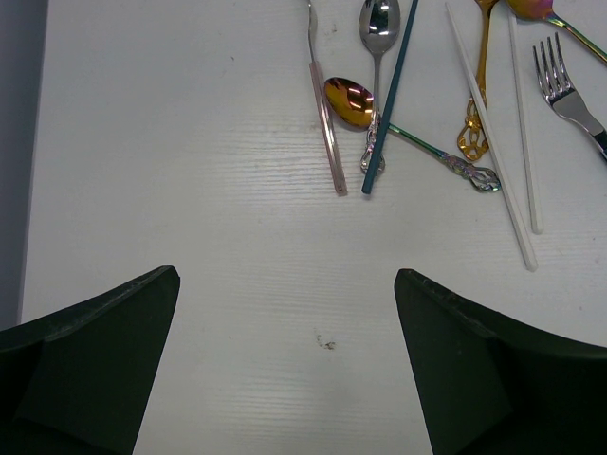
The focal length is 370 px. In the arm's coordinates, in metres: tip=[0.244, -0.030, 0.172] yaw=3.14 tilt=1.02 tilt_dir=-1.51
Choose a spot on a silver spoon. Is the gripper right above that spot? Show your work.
Silver spoon: pixel (380, 14)
Spot straight below the gripper: (312, 280)
Error right in the image ≈ 0.059 m
Error up in the image ≈ 0.219 m
Image right, in the arm's axes = (cos(yaw), sin(yaw)) = (cos(3.14), sin(3.14)) = (-1.000, 0.002)
Image up, in the arm's axes = (-sin(yaw), cos(yaw)) = (-0.002, -1.000)
Move = error right × image right + error up × image up = 0.059 × (-1.000, 0.002) + 0.219 × (-0.002, -1.000) = (-0.059, -0.219) m
New position = tip + move = (0.244, -0.030) + (-0.059, -0.219) = (0.185, -0.249) m
Distance to move = √((-0.059)² + (-0.219)²) = 0.227 m
Lined up (within 0.02 m)? 0.227 ≥ 0.02, so no
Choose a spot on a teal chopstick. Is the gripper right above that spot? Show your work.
Teal chopstick: pixel (374, 165)
Spot straight below the gripper: (312, 280)
Error right in the image ≈ 0.051 m
Error up in the image ≈ 0.092 m
Image right, in the arm's axes = (cos(yaw), sin(yaw)) = (cos(3.14), sin(3.14)) = (-1.000, 0.002)
Image up, in the arm's axes = (-sin(yaw), cos(yaw)) = (-0.002, -1.000)
Move = error right × image right + error up × image up = 0.051 × (-1.000, 0.002) + 0.092 × (-0.002, -1.000) = (-0.051, -0.092) m
New position = tip + move = (0.244, -0.030) + (-0.051, -0.092) = (0.193, -0.122) m
Distance to move = √((-0.051)² + (-0.092)²) = 0.105 m
Lined up (within 0.02 m)? 0.105 ≥ 0.02, so no
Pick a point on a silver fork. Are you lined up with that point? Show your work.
Silver fork: pixel (561, 95)
Spot straight below the gripper: (312, 280)
Error right in the image ≈ 0.203 m
Error up in the image ≈ 0.148 m
Image right, in the arm's axes = (cos(yaw), sin(yaw)) = (cos(3.14), sin(3.14)) = (-1.000, 0.002)
Image up, in the arm's axes = (-sin(yaw), cos(yaw)) = (-0.002, -1.000)
Move = error right × image right + error up × image up = 0.203 × (-1.000, 0.002) + 0.148 × (-0.002, -1.000) = (-0.203, -0.148) m
New position = tip + move = (0.244, -0.030) + (-0.203, -0.148) = (0.041, -0.178) m
Distance to move = √((-0.203)² + (-0.148)²) = 0.251 m
Lined up (within 0.02 m)? 0.251 ≥ 0.02, so no
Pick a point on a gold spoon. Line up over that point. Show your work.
Gold spoon: pixel (472, 146)
Spot straight below the gripper: (312, 280)
Error right in the image ≈ 0.132 m
Error up in the image ≈ 0.108 m
Image right, in the arm's axes = (cos(yaw), sin(yaw)) = (cos(3.14), sin(3.14)) = (-1.000, 0.002)
Image up, in the arm's axes = (-sin(yaw), cos(yaw)) = (-0.002, -1.000)
Move = error right × image right + error up × image up = 0.132 × (-1.000, 0.002) + 0.108 × (-0.002, -1.000) = (-0.132, -0.108) m
New position = tip + move = (0.244, -0.030) + (-0.132, -0.108) = (0.112, -0.138) m
Distance to move = √((-0.132)² + (-0.108)²) = 0.171 m
Already lined up (within 0.02 m)? 0.171 ≥ 0.02, so no
